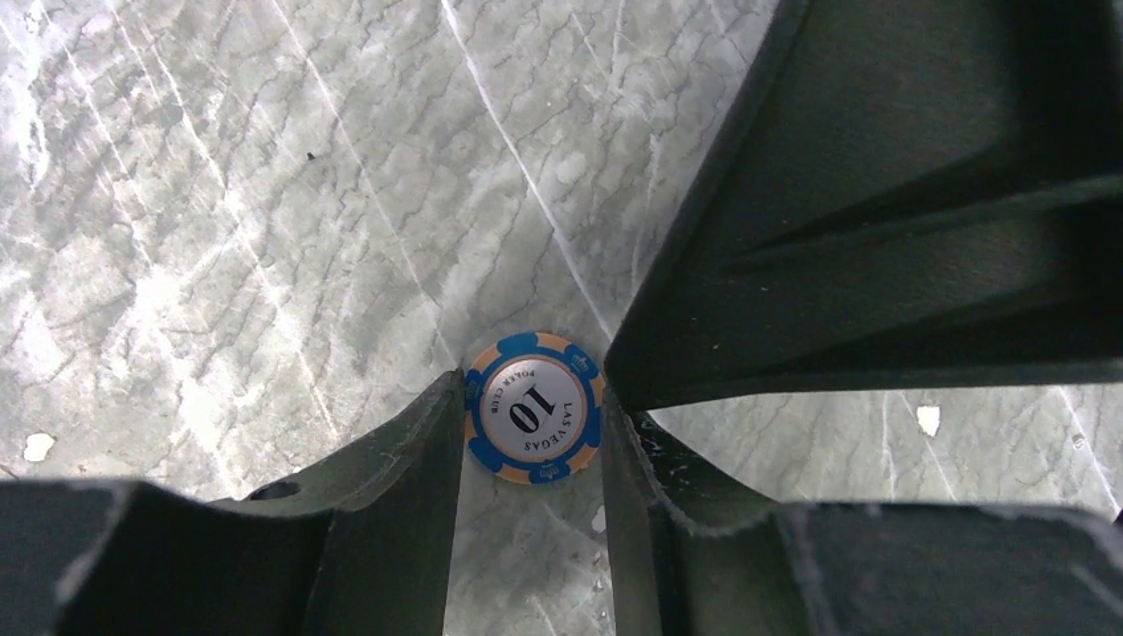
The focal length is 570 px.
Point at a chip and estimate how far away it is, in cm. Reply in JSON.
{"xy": [531, 380], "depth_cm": 15.1}
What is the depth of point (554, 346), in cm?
15.2
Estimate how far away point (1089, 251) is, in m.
0.07
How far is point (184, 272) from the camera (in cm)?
14.5
